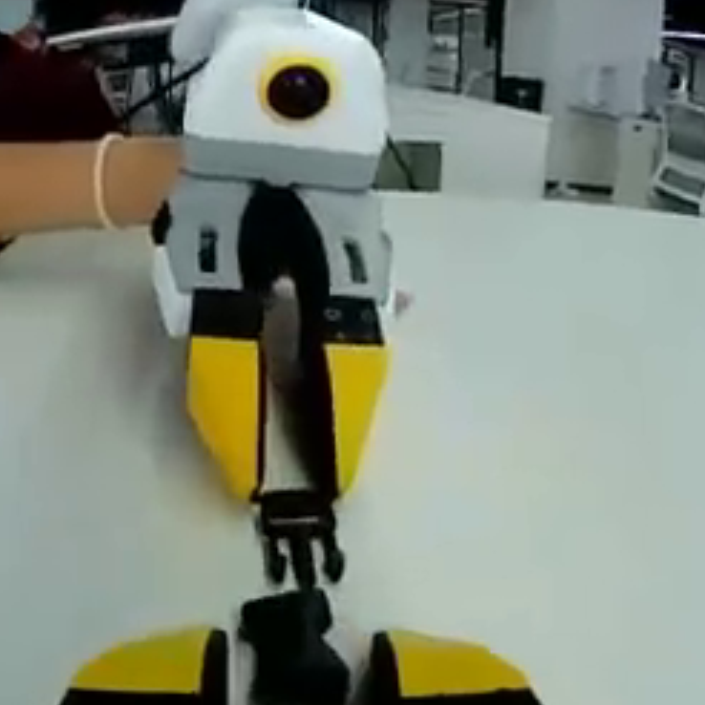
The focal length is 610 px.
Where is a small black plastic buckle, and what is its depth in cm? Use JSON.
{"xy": [296, 520], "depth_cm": 15.9}
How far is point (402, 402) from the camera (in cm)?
22.2
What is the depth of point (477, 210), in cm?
49.3
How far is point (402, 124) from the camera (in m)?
1.864
